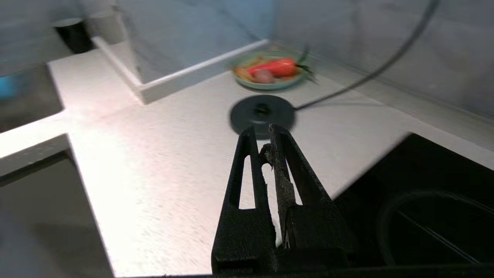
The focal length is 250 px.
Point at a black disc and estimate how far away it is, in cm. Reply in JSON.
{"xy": [261, 110], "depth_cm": 52.5}
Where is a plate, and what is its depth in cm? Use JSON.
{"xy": [270, 54], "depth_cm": 71.8}
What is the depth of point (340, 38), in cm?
57.5
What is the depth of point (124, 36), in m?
0.51
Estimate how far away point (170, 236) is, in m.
0.35
